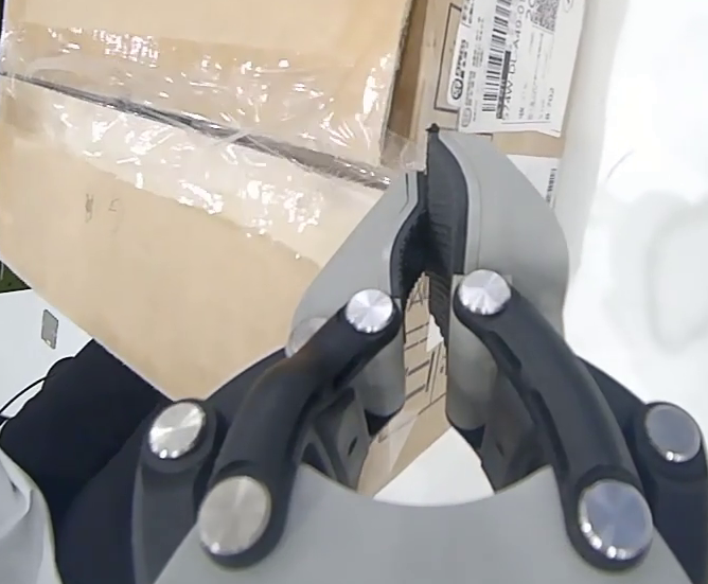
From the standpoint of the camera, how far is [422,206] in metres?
0.116

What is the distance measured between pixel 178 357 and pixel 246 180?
85mm

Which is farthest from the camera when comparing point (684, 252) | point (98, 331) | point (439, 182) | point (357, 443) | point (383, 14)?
point (98, 331)

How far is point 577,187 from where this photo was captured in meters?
0.266

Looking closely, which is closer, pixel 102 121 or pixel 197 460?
pixel 197 460

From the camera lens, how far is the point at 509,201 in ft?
0.336

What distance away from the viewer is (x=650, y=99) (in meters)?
0.229

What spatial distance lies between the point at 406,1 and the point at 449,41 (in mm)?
21

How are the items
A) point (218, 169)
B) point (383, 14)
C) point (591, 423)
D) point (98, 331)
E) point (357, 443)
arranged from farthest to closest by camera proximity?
1. point (98, 331)
2. point (218, 169)
3. point (383, 14)
4. point (357, 443)
5. point (591, 423)

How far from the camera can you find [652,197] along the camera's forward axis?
9.48 inches

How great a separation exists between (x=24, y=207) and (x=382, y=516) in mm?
321

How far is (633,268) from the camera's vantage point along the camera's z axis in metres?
0.257

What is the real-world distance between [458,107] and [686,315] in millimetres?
179

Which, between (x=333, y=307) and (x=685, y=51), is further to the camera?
(x=685, y=51)

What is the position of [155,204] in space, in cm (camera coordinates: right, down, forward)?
(-8.5, -3.7, 22.6)

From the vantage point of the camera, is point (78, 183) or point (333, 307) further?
point (78, 183)

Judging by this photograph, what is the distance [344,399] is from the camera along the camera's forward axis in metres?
0.082

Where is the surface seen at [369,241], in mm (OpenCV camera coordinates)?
(2, -10, 108)

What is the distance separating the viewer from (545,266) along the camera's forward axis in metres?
0.099

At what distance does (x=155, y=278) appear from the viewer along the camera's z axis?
9.20 inches

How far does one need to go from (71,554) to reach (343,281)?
0.887 metres

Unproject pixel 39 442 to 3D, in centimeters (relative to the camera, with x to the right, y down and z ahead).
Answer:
(-46.0, 21.4, 87.3)

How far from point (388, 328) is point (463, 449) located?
0.294 m
